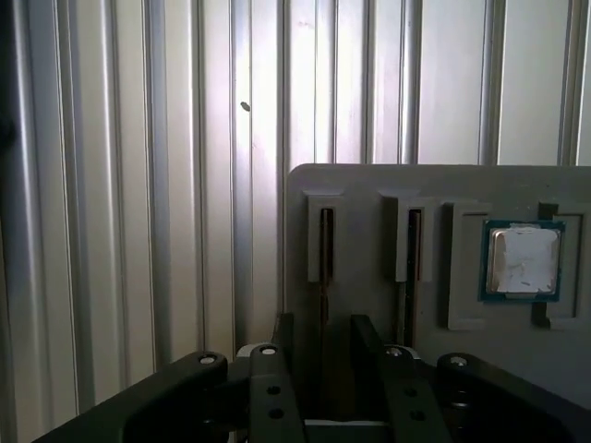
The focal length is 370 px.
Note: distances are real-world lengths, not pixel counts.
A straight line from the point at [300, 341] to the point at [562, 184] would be 5.7in long.
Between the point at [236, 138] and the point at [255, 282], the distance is 2.8in.
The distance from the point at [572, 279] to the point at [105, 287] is 8.7in.
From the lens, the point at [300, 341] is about 6.9in away.
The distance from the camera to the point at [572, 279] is 6.5in.
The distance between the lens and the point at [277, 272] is 7.1in.
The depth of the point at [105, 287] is 7.0in.
